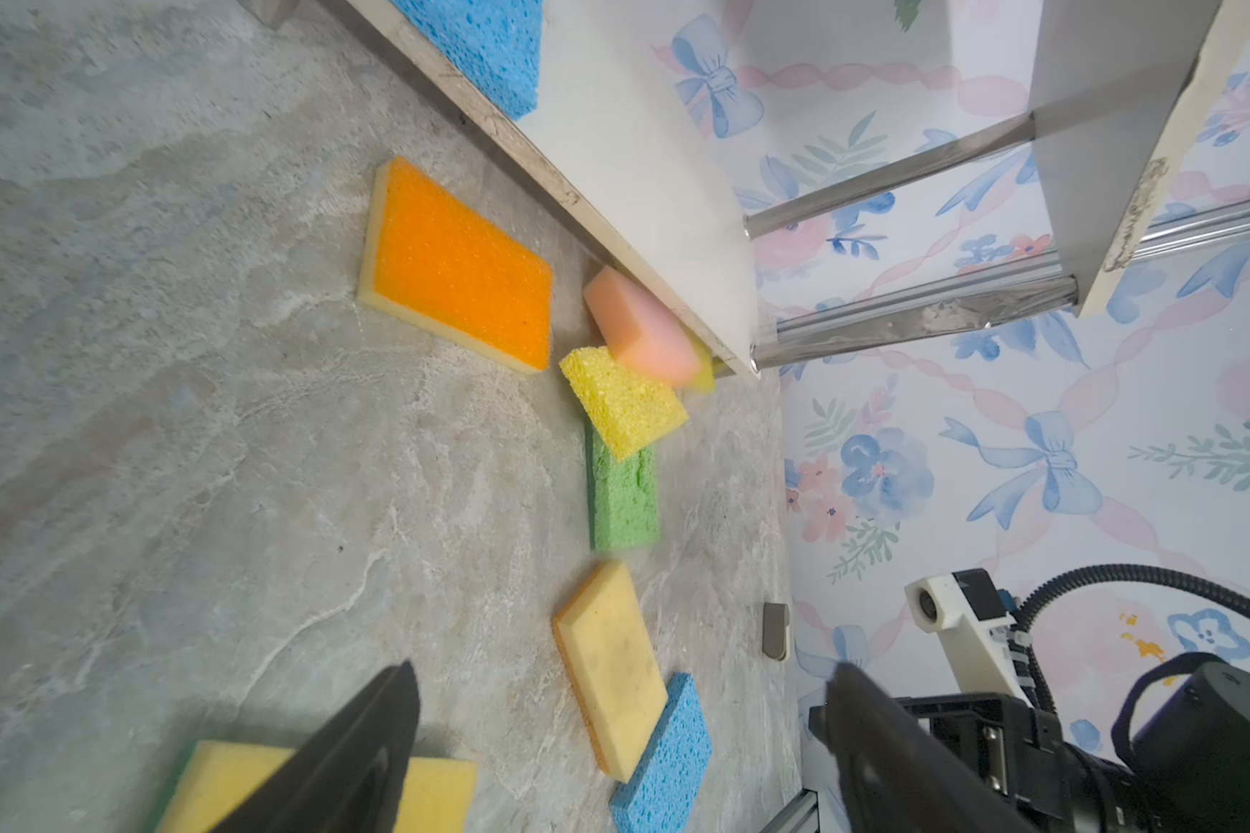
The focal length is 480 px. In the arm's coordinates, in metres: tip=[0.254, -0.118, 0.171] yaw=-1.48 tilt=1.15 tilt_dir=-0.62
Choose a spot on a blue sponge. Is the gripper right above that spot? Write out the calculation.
Blue sponge: at (476, 11)
Going straight down, the gripper lands at: (256, 638)
Gap right in the image ~ 0.005 m
Gap up in the image ~ 0.241 m
Image right, in the arm's axes = (cos(yaw), sin(yaw)) = (cos(-1.48), sin(-1.48)) = (0.091, -0.996)
Image up, in the arm's axes = (-sin(yaw), cos(yaw)) = (0.996, 0.091)
Move = gap right * image right + gap up * image up = 0.005 * (0.091, -0.996) + 0.241 * (0.996, 0.091) = (0.240, 0.017) m
New position = tip + move = (0.254, -0.118) + (0.240, 0.017) = (0.494, -0.101) m
Length of the move = sqrt(0.240**2 + 0.017**2) = 0.241 m
Lined up (within 0.02 m)? 0.241 >= 0.02, so no
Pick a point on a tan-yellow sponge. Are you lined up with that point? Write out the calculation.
Tan-yellow sponge: at (226, 771)
Going straight down, the gripper lands at: (256, 638)
Gap right in the image ~ -0.009 m
Gap up in the image ~ -0.034 m
Image right, in the arm's axes = (cos(yaw), sin(yaw)) = (cos(-1.48), sin(-1.48)) = (0.091, -0.996)
Image up, in the arm's axes = (-sin(yaw), cos(yaw)) = (0.996, 0.091)
Move = gap right * image right + gap up * image up = -0.009 * (0.091, -0.996) + (-0.034) * (0.996, 0.091) = (-0.035, 0.006) m
New position = tip + move = (0.254, -0.118) + (-0.035, 0.006) = (0.219, -0.112) m
Length of the move = sqrt((-0.035)**2 + 0.006**2) = 0.036 m
Lined up (within 0.02 m)? 0.036 >= 0.02, so no
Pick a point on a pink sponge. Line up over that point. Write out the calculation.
Pink sponge: at (643, 334)
Going straight down, the gripper lands at: (256, 638)
Gap right in the image ~ 0.191 m
Gap up in the image ~ 0.177 m
Image right, in the arm's axes = (cos(yaw), sin(yaw)) = (cos(-1.48), sin(-1.48)) = (0.091, -0.996)
Image up, in the arm's axes = (-sin(yaw), cos(yaw)) = (0.996, 0.091)
Move = gap right * image right + gap up * image up = 0.191 * (0.091, -0.996) + 0.177 * (0.996, 0.091) = (0.194, -0.174) m
New position = tip + move = (0.254, -0.118) + (0.194, -0.174) = (0.448, -0.292) m
Length of the move = sqrt(0.194**2 + (-0.174)**2) = 0.261 m
Already lined up (within 0.02 m)? 0.261 >= 0.02, so no
